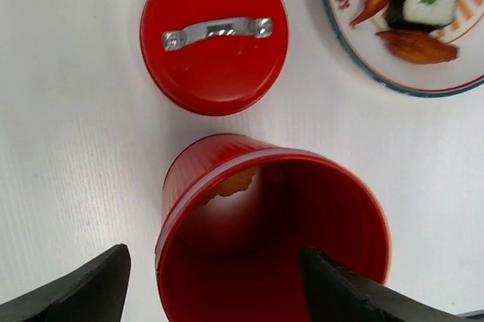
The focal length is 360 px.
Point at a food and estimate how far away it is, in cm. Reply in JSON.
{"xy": [416, 47], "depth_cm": 26.8}
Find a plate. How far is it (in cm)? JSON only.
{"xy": [481, 28], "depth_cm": 28.7}
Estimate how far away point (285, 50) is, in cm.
25.9
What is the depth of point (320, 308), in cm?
12.4
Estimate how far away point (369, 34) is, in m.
0.274
